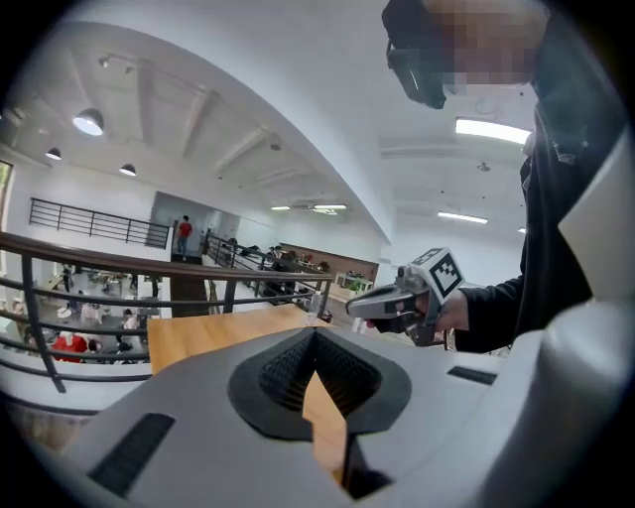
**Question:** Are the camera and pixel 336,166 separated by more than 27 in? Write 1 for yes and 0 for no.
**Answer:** 1

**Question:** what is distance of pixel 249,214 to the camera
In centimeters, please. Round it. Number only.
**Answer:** 559

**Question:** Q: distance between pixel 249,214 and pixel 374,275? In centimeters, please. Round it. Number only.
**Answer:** 504

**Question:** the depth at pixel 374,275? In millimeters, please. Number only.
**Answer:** 4195

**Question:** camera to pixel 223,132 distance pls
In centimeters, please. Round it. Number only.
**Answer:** 261

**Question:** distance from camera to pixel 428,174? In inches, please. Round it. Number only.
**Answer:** 86

